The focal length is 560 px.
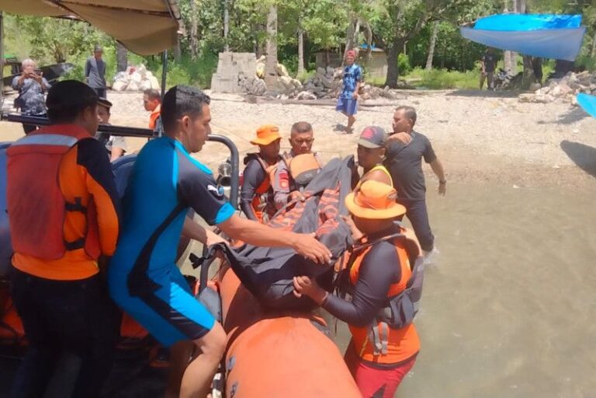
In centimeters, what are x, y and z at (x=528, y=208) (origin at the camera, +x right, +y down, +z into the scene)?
(366, 15, 886)

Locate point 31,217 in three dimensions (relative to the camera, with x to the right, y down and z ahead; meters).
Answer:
(-1.08, 0.07, 2.26)

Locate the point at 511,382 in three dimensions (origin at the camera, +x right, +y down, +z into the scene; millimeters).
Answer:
(1712, 1463, 4480)

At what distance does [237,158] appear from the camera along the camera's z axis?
3777 millimetres

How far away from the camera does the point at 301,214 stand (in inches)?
135

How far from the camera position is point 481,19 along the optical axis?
19094mm

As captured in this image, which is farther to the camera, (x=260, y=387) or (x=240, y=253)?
(x=240, y=253)

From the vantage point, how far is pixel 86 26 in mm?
28453

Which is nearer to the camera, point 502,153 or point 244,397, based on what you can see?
point 244,397

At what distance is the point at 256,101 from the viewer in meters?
16.4

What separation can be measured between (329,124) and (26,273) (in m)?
12.1

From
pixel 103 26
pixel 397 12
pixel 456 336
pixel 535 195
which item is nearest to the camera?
pixel 103 26

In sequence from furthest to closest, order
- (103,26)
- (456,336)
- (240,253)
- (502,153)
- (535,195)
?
(502,153)
(535,195)
(456,336)
(103,26)
(240,253)

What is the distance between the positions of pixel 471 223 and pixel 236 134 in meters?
6.62

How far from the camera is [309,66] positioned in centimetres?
3744

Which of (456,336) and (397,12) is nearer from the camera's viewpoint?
(456,336)

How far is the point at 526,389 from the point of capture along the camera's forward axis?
4.39m

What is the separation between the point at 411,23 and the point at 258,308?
22.1m

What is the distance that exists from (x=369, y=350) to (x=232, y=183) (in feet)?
4.62

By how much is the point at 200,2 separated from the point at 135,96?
2011 centimetres

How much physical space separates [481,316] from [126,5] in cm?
429

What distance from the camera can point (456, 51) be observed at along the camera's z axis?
3947 centimetres

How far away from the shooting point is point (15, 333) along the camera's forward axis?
3172 mm
